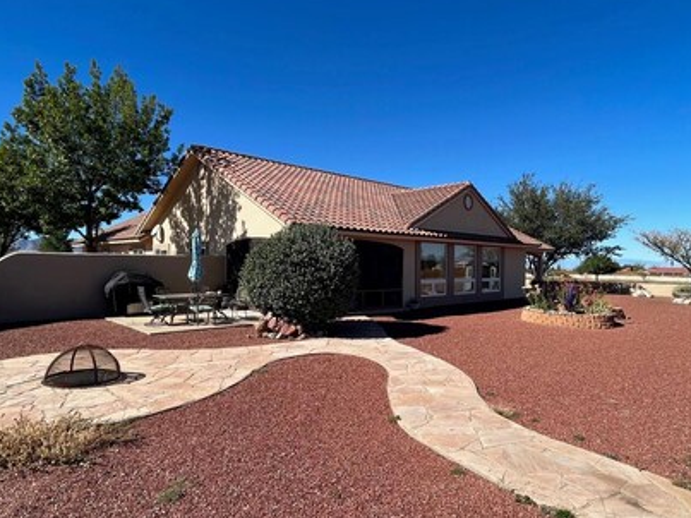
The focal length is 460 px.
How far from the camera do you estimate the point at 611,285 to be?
105ft

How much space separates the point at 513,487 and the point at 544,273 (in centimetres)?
3158

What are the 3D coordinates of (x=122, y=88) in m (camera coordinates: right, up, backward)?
(-9.86, 7.51, -20.78)

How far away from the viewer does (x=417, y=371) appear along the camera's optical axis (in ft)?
27.6

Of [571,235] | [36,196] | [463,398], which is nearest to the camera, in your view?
[463,398]

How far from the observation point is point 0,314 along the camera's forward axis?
13687mm

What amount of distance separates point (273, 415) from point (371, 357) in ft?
12.1

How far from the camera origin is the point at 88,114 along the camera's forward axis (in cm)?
2022

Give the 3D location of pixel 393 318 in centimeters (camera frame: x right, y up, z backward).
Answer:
(167, -207, -1571)

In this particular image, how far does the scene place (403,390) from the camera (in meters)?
7.23

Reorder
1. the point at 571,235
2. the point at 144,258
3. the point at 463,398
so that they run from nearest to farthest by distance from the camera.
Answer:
1. the point at 463,398
2. the point at 144,258
3. the point at 571,235

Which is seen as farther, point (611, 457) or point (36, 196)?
point (36, 196)

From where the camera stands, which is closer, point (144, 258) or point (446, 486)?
point (446, 486)

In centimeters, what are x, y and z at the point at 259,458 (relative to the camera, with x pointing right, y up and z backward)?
(-89, -210, -472)

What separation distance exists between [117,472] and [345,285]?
7533mm

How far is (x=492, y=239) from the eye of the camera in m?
21.7

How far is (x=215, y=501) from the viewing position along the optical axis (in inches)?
152

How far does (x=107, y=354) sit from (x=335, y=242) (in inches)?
234

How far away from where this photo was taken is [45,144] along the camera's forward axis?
804 inches

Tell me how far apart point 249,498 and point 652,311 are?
21.6 metres

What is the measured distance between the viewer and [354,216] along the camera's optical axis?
16718 mm

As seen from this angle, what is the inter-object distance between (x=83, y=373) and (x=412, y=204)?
15612 mm

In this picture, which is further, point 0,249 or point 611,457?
point 0,249
